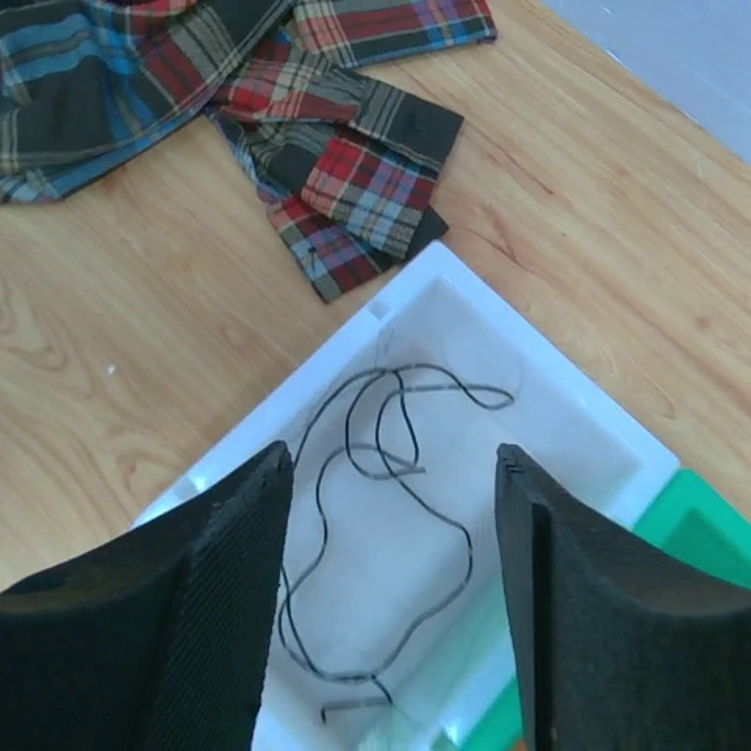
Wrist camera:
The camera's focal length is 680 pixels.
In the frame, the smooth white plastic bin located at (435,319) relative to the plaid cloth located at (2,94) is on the right.
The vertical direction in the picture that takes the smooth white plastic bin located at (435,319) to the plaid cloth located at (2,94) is up.
